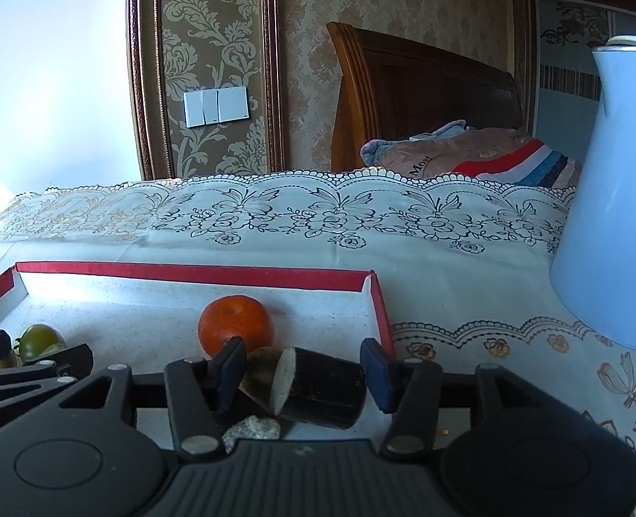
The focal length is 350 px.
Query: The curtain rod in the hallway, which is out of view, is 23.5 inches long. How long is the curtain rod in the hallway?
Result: The curtain rod in the hallway is 23.5 inches long.
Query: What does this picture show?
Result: It shows a black gripper holding a dark, cut piece of what looks like a vegetable over a red-rimmed white tray on an embroidered tablecloth.
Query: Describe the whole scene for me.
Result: A black gripper reaches over a white tray with a red rim, holding a dark cut piece that looks like eggplant, with an orange round fruit and a green one also in the tray. The tray sits on a pale tablecloth with embroidered flowers and butterflies, next to a light blue jug-like container. Behind the table are a wooden headboard with bedding, patterned wallpaper and a set of white wall switches.
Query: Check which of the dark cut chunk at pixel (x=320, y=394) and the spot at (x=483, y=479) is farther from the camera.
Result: When the dark cut chunk at pixel (x=320, y=394) and the spot at (x=483, y=479) are compared by camera distance, the farther is the dark cut chunk at pixel (x=320, y=394).
